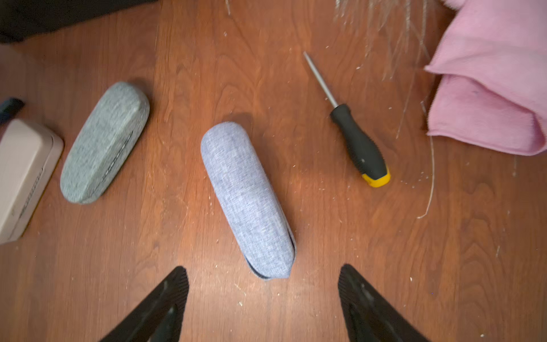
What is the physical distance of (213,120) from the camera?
0.25m

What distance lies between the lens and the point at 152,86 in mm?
265

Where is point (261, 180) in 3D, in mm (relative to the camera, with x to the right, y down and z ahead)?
(-6, 10, 194)

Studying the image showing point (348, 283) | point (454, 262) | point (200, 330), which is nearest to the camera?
point (348, 283)

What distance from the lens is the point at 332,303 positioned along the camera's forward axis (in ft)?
0.68

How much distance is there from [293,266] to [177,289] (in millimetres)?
161

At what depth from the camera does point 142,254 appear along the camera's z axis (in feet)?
0.82

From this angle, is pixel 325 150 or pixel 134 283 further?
pixel 134 283

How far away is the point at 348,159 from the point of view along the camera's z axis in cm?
21.4

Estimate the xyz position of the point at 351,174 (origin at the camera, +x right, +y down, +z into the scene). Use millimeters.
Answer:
(93, 5, 213)

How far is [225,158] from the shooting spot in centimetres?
19.7

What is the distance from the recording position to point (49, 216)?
0.913 feet

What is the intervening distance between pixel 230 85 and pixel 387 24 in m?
0.20

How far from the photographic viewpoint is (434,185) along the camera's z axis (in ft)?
0.65

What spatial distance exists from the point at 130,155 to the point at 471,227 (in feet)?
1.33

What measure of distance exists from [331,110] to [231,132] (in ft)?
0.38

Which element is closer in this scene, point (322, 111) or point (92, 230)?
point (322, 111)

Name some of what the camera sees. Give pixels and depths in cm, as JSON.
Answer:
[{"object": "crumpled pink cloth", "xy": [488, 89], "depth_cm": 18.1}]
